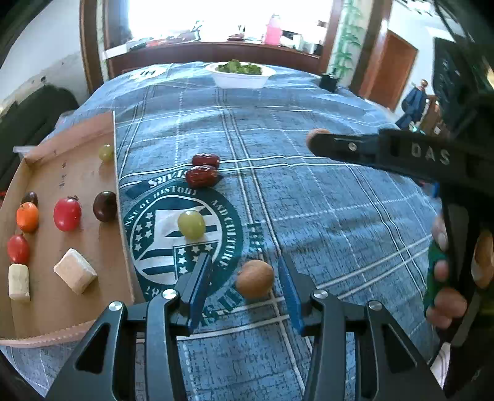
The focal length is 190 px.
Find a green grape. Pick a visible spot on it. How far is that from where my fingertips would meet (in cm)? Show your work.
Where the fingertips would meet: at (244, 258), depth: about 13.1 cm
Green grape: at (191, 223), depth: about 14.1 cm
Forward = object depth - fingertip depth = 14.1 - 13.1 = 1.0 cm
Right of the fingertips: about -4.1 cm
Down from the fingertips: about -2.4 cm
Straight-line distance = sqrt(forward^2 + right^2 + down^2) = sqrt(1.0^2 + (-4.1)^2 + (-2.4)^2) = 4.9 cm
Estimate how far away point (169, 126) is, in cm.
24.5
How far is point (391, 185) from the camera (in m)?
0.220
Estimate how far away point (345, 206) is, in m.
0.185
